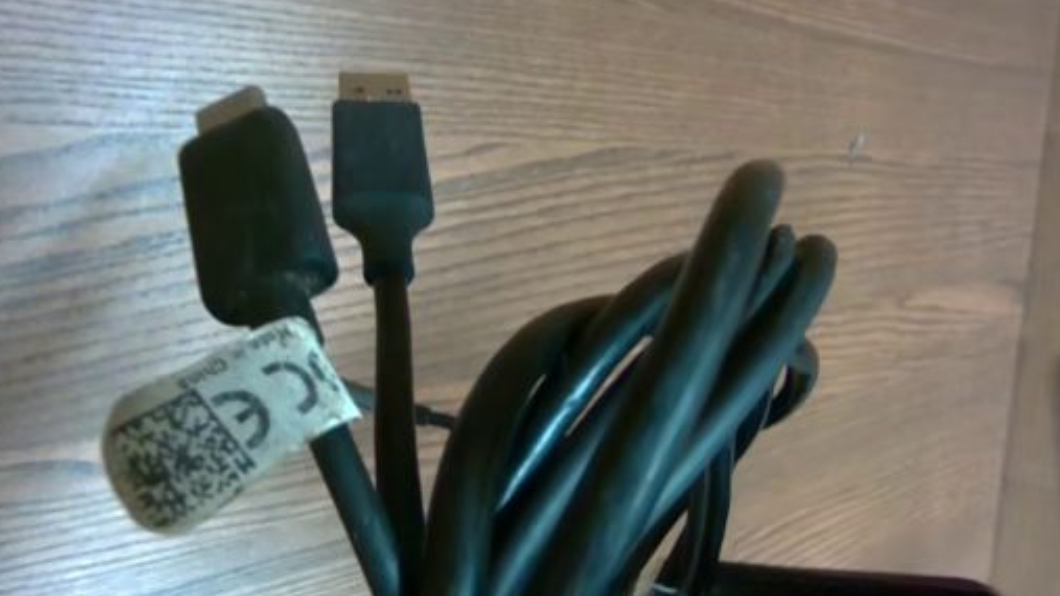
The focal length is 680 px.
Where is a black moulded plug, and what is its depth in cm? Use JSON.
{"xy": [264, 251], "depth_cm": 9.0}
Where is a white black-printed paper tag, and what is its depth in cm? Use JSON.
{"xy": [203, 446], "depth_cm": 6.9}
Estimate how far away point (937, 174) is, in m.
0.60
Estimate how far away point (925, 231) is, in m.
0.60
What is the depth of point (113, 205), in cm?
26.6
